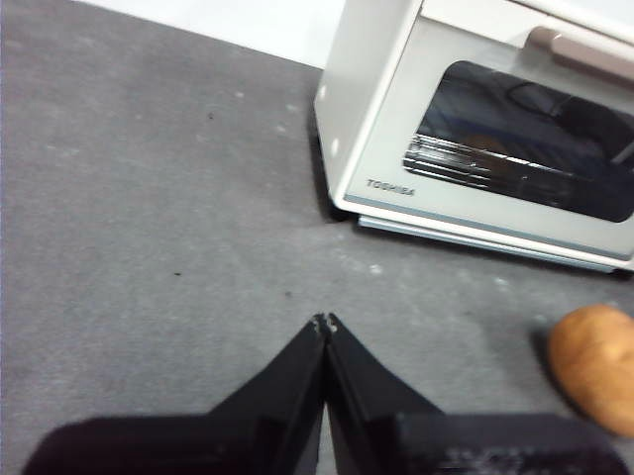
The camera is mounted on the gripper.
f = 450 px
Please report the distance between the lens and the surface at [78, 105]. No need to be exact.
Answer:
About 417 millimetres
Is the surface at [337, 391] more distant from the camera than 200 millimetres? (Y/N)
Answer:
N
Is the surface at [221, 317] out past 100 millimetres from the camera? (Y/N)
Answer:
Y
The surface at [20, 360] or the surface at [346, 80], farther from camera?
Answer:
The surface at [346, 80]
